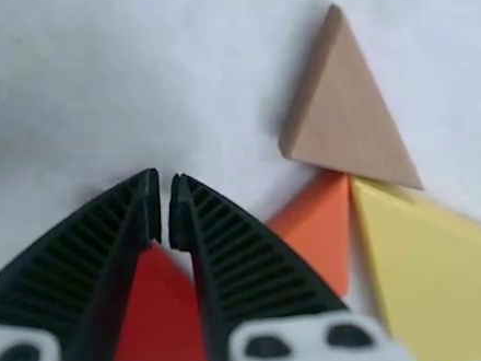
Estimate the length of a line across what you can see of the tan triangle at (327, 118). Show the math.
True size: about 2.5 cm
Opposite edges: (279, 141), (380, 95)
Size in pixels = sqrt((380 - 279)^2 + (141 - 95)^2) = 111 px
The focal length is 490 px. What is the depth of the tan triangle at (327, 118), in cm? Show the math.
Depth = focal length * true size / size in pixels = 490 * 2.5 / 111 = 11.0 cm
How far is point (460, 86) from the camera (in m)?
0.110
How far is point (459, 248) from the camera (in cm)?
11.9
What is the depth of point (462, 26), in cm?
10.5
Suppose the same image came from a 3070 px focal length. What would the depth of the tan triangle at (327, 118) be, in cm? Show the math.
Depth = focal length * true size / size in pixels = 3070 * 2.5 / 111 = 69.1 cm
